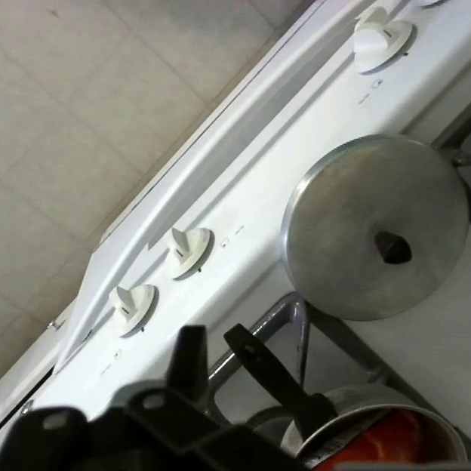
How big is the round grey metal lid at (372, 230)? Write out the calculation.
Actual size ≈ 15.1 cm
Edges: (331, 314), (417, 142)
Size in pixels = √((417 − 331)² + (314 − 142)²) = 192 px
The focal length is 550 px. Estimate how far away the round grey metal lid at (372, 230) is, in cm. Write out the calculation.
Depth = focal length × actual size / size in pixels = 550 × 15.1 / 192 = 43.3 cm
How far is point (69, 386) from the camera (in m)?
0.541
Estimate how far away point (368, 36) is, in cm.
48.2
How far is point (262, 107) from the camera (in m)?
0.571
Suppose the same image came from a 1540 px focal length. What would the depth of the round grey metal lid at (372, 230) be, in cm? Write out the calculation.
Depth = focal length × actual size / size in pixels = 1540 × 15.1 / 192 = 121.1 cm
